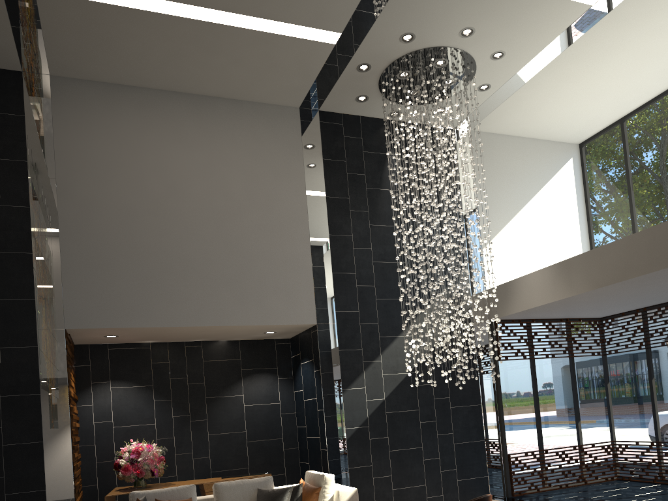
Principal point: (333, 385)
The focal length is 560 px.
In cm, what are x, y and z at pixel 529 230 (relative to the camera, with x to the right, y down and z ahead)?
(328, -260, 943)

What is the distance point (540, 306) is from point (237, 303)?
4.26 metres

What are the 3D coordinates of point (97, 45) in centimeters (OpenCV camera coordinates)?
(-271, -389, 644)

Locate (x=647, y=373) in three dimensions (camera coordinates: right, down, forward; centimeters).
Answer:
(503, -20, 902)

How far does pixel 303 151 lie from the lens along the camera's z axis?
804 cm

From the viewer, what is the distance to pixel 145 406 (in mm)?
8219

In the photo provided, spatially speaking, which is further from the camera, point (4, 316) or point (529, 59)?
point (529, 59)

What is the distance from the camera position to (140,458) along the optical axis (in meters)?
7.32

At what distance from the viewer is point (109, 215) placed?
7009mm

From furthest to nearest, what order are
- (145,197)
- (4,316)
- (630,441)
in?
1. (630,441)
2. (145,197)
3. (4,316)

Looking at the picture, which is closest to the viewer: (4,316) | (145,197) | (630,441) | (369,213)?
(4,316)

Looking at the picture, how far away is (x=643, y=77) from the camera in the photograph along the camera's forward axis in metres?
8.02

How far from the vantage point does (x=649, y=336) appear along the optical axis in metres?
8.86

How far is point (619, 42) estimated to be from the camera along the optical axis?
717cm

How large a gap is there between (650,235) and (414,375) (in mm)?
3506

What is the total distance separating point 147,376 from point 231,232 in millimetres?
2461

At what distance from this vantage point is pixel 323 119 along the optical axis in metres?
8.19

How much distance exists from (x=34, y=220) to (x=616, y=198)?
8.77 meters

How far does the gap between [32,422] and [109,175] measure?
10.4 ft

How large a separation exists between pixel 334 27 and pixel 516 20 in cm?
215

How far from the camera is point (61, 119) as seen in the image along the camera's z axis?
689 cm

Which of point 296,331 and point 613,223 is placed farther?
point 613,223
